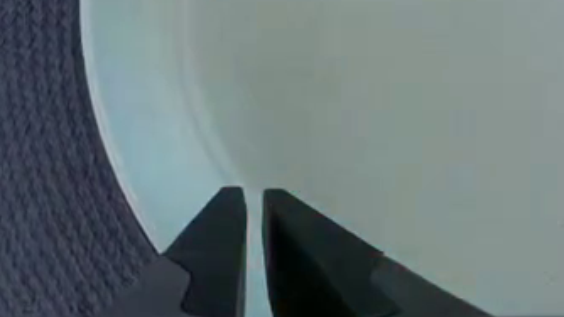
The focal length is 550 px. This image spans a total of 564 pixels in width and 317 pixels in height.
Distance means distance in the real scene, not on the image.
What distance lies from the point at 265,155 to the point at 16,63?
0.084 m

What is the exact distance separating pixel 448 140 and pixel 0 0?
0.452 feet

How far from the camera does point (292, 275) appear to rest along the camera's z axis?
8.2 cm

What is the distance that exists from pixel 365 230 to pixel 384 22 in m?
0.055

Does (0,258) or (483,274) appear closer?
(483,274)

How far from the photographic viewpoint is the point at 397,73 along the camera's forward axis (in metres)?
0.147

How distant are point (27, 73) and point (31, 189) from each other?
3.7 cm

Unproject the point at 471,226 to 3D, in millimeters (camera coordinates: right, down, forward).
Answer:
(47, 17, 144)

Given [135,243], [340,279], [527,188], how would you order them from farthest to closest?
1. [135,243]
2. [527,188]
3. [340,279]

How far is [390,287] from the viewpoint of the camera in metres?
0.070

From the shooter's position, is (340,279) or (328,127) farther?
(328,127)

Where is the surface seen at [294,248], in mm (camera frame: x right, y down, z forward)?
(2, 13, 82)

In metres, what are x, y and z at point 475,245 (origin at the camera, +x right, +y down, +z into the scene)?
(0.048, 0.021, 0.145)

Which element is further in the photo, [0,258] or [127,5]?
[0,258]

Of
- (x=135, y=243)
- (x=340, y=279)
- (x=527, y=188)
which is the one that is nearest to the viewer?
(x=340, y=279)

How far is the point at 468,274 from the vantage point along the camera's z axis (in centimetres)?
14.7

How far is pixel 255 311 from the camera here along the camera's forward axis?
0.499 feet

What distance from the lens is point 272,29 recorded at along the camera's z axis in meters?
0.148

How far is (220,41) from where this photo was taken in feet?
0.492

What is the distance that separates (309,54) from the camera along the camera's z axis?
149 millimetres

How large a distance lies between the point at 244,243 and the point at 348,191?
0.239 feet

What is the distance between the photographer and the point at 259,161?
15.3 cm
